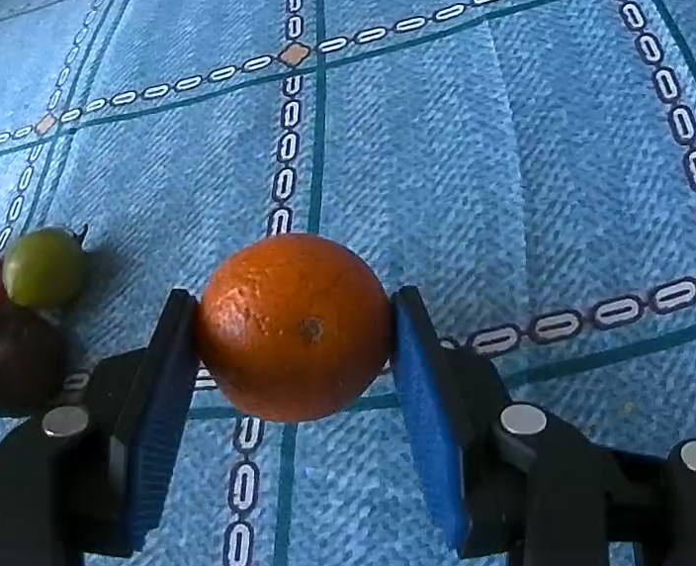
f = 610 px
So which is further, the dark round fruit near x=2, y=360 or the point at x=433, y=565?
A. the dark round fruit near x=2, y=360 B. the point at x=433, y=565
A. the dark round fruit near x=2, y=360
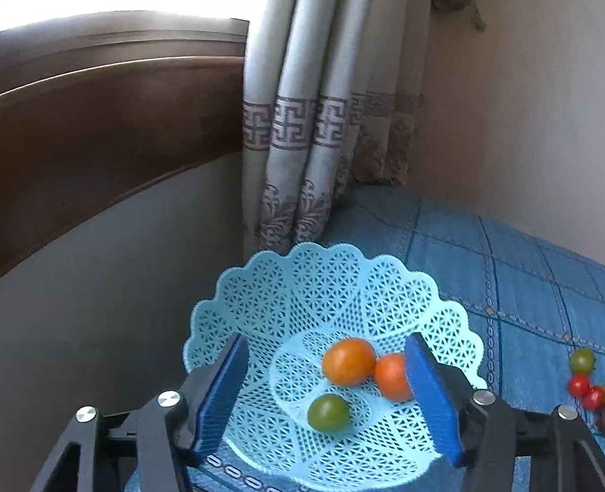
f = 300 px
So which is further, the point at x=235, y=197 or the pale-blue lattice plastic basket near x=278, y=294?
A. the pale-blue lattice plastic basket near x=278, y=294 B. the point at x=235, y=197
B. the point at x=235, y=197
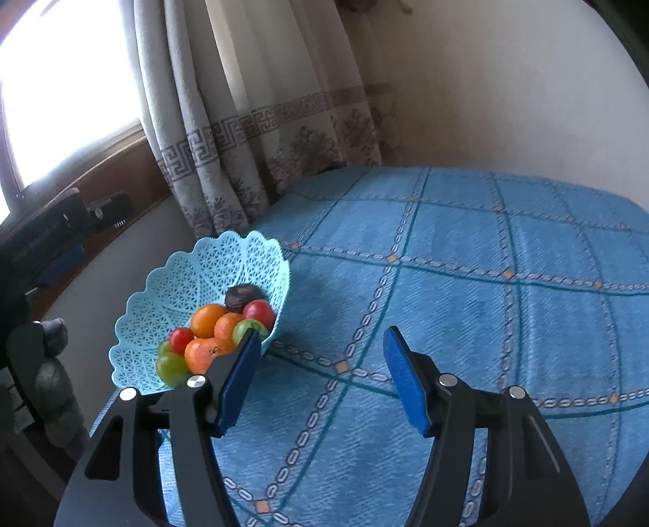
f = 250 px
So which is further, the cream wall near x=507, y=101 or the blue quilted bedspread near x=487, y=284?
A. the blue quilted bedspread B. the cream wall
B. the cream wall
